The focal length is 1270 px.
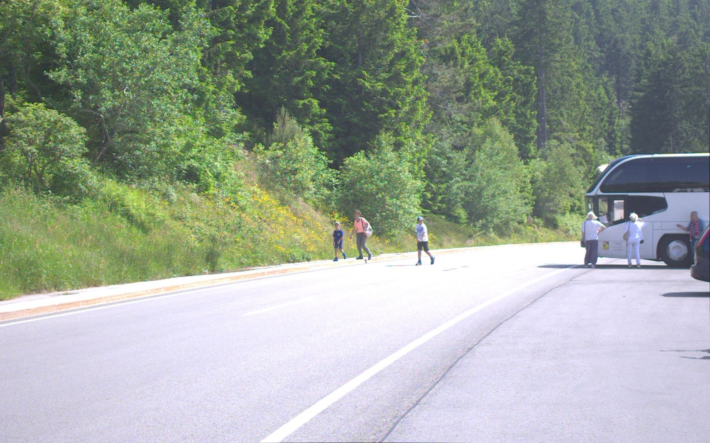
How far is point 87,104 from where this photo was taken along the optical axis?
3598cm

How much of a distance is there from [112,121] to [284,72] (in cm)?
2640

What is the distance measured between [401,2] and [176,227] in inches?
1306

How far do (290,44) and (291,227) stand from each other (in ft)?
64.2

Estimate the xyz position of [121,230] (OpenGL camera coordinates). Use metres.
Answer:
(-5.89, -0.35, -32.25)

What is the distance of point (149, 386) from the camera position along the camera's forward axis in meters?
11.2

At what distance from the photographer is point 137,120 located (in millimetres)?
35833

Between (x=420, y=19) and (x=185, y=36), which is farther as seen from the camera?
(x=420, y=19)

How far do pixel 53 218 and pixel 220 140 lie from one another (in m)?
13.2

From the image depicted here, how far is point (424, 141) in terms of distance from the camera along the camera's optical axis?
214ft

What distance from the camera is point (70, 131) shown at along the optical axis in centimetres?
3218

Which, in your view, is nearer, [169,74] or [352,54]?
[169,74]

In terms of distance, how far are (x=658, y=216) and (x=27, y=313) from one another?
22.8 meters

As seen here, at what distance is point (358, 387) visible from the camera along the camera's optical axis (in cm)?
1096

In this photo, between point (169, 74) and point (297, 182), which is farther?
point (297, 182)

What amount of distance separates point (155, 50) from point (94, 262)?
11.3 m

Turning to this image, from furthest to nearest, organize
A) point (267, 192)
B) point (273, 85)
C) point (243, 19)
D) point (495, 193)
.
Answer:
point (495, 193), point (273, 85), point (243, 19), point (267, 192)

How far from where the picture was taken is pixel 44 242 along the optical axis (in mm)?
27882

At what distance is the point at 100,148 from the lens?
33467mm

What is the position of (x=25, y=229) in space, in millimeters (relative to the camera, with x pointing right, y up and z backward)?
(-7304, -275, -28313)

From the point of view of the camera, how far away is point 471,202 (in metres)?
75.5

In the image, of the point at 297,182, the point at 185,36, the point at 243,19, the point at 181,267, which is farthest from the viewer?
the point at 243,19

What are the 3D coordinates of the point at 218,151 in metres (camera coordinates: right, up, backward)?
(-4.62, 2.26, -43.73)
